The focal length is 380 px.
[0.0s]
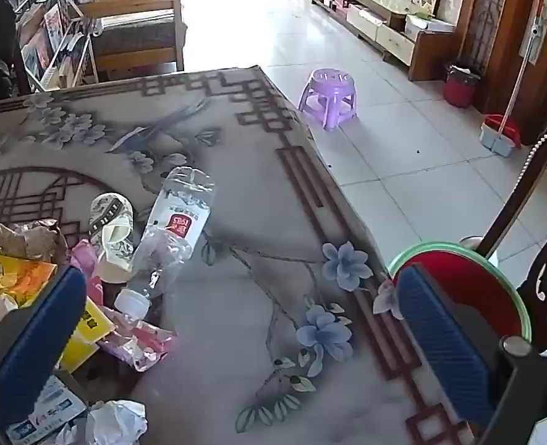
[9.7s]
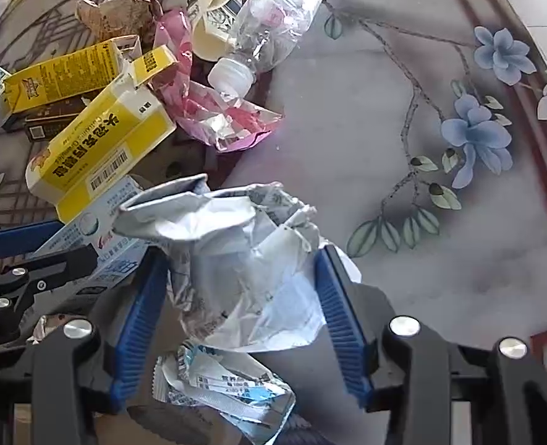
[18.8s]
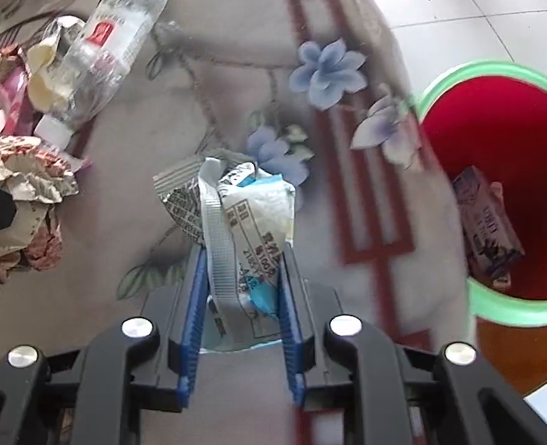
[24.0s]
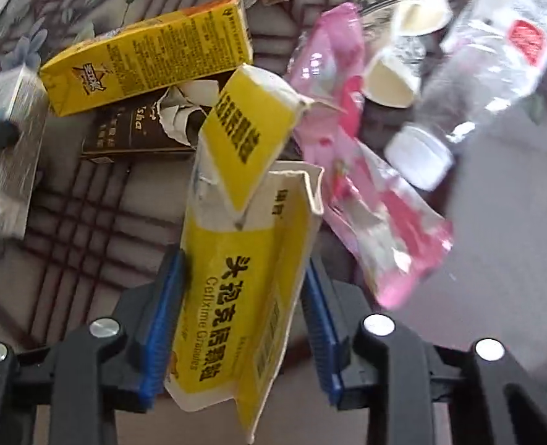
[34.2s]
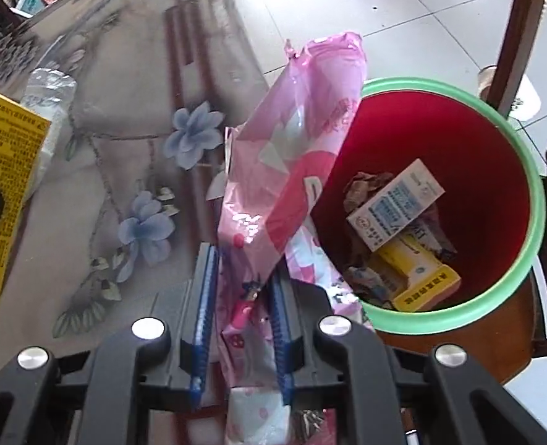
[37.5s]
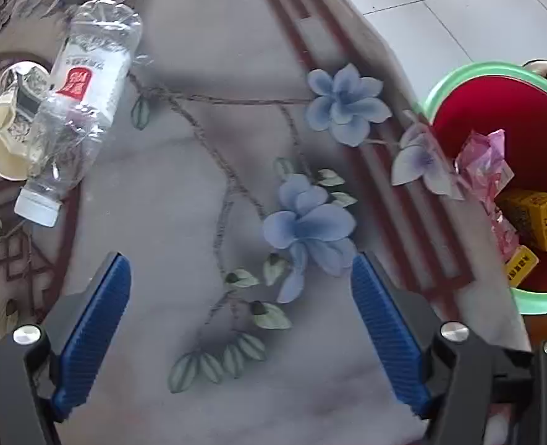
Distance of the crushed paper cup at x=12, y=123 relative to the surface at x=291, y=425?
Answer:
distance from the surface at x=291, y=425 to the crushed paper cup at x=12, y=123 is roughly 0.27 m
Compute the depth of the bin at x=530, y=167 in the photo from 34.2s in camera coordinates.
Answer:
The estimated depth of the bin at x=530, y=167 in the photo from 34.2s from the camera is 0.29 m.
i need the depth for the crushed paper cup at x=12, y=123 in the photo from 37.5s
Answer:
The crushed paper cup at x=12, y=123 in the photo from 37.5s is at a depth of 0.22 m.
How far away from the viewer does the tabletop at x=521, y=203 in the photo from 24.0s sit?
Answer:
As far as I can tell, the tabletop at x=521, y=203 in the photo from 24.0s is 0.19 m from the camera.
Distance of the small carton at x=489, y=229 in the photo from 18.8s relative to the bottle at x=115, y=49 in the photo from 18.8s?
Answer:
The distance separating the bottle at x=115, y=49 in the photo from 18.8s and the small carton at x=489, y=229 in the photo from 18.8s is roughly 0.43 m.
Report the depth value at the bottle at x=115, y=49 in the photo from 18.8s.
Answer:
As far as I can tell, the bottle at x=115, y=49 in the photo from 18.8s is 0.26 m from the camera.
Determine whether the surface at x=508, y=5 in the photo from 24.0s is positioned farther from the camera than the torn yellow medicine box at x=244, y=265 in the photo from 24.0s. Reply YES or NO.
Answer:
YES.
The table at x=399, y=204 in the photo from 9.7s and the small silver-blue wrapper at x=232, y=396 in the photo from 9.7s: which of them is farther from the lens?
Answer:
Of the table at x=399, y=204 in the photo from 9.7s and the small silver-blue wrapper at x=232, y=396 in the photo from 9.7s, the more distant from the viewpoint is the table.
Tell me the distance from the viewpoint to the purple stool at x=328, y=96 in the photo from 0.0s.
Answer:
In camera coordinates, the purple stool at x=328, y=96 in the photo from 0.0s has a depth of 1.82 m.
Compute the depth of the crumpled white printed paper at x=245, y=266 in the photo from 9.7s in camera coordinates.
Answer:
The crumpled white printed paper at x=245, y=266 in the photo from 9.7s appears at a camera distance of 0.11 m.
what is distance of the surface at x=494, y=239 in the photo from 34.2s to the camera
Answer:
Seen from the camera, the surface at x=494, y=239 in the photo from 34.2s lies at a depth of 0.36 m.
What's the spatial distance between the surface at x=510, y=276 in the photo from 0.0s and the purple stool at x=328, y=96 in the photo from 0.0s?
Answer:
Measured in 3D, the distance from the surface at x=510, y=276 in the photo from 0.0s to the purple stool at x=328, y=96 in the photo from 0.0s is 1.21 m.
